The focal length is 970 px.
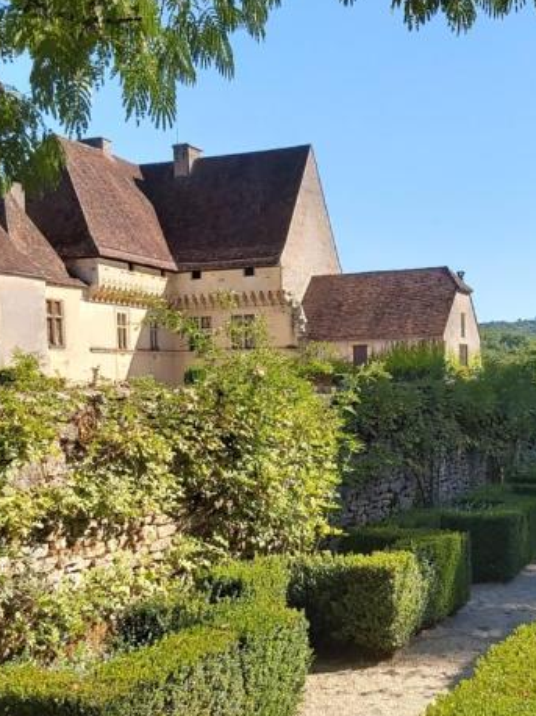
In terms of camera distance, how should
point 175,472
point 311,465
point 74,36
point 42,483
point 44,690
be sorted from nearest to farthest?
point 74,36
point 44,690
point 42,483
point 175,472
point 311,465

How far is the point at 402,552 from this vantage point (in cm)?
930

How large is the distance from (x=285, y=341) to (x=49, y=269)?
31.9ft

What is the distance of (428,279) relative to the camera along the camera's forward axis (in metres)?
35.3

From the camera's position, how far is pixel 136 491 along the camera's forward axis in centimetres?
808

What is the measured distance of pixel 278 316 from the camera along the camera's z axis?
115 feet

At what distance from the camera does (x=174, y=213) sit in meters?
37.0

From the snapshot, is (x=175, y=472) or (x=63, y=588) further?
(x=175, y=472)

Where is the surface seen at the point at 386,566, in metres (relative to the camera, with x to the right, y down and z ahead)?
(1.10, 1.93, 8.79)

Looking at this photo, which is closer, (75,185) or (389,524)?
(389,524)

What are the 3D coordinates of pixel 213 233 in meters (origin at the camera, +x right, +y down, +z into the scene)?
(-1.97, -4.47, 35.90)

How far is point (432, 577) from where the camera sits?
385 inches

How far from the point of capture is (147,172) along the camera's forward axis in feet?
127

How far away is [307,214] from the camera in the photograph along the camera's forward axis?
36.8m

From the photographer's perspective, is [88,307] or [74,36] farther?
[88,307]

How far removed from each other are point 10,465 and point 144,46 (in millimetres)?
3438

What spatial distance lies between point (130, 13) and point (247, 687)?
4.24 m

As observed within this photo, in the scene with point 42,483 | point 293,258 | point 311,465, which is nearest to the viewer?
point 42,483

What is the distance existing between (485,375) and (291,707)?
14947mm

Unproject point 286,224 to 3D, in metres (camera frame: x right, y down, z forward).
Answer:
(0.69, -4.74, 35.25)

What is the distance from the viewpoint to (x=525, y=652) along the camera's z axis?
580 cm

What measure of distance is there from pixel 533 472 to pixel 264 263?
57.8 feet

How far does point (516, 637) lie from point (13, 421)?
375cm
